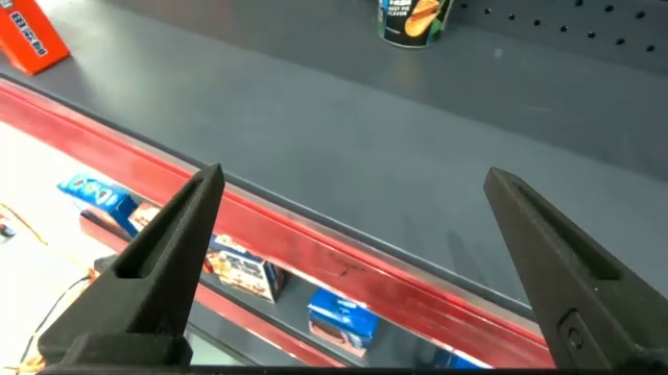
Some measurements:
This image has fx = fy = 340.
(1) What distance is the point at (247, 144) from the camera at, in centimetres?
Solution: 21.0 cm.
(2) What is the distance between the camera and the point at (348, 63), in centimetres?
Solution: 26.3 cm.
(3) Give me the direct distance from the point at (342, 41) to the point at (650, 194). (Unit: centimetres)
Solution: 23.5 cm.
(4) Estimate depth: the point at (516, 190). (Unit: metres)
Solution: 0.107 m.
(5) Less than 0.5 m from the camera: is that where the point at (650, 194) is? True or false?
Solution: True.
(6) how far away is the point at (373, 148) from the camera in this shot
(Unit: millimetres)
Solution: 214 mm.
